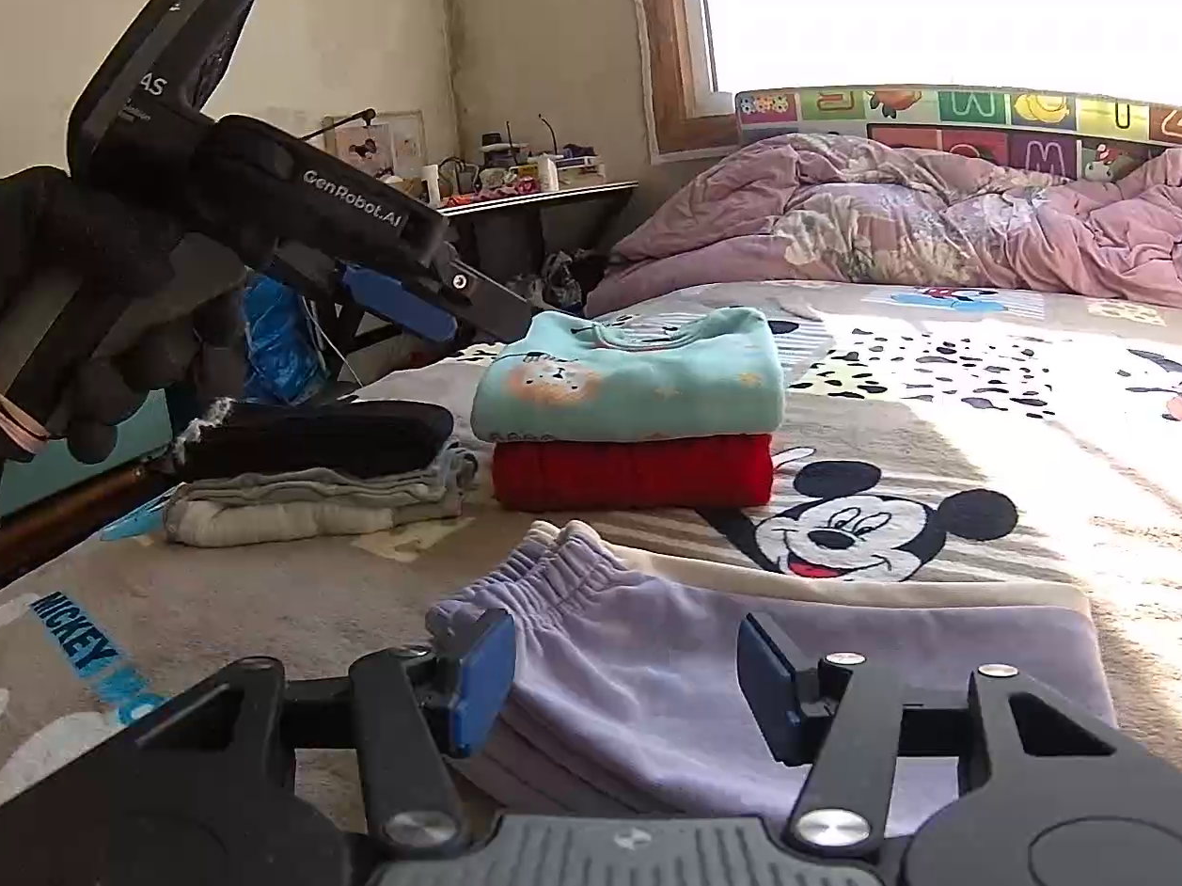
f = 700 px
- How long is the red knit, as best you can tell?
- 7.5 in
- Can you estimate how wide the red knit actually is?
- 1.7 in
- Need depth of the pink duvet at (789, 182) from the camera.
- 57.4 in
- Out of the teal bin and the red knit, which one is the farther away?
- The teal bin
